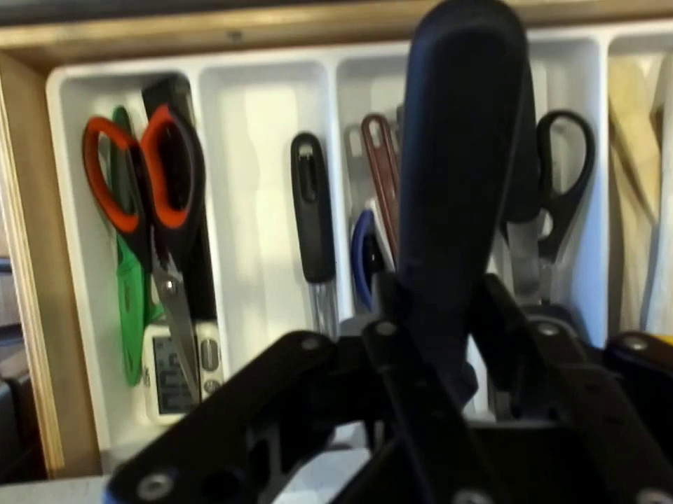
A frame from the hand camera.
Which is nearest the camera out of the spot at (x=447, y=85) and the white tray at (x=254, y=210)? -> spot at (x=447, y=85)
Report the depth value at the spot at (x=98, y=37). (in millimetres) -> 304
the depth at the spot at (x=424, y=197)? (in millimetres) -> 130
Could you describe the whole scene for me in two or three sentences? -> The view looks down into a wooden drawer fitted with a white tray split into compartments. On the left are orange-and-black scissors, a green item and a small white device with a display, while other compartments hold various handled utensils and another pair of black-handled scissors. In the foreground, a black gripper is holding something with a thick black handle, which looks blurry because it is close to the camera.
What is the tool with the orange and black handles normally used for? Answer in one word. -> Cutting
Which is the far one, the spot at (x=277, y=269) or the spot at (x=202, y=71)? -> spot at (x=277, y=269)
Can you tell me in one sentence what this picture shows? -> A black robotic gripper holds a dark-handled object above an open wooden drawer with a white divided tray of utensils and tools.
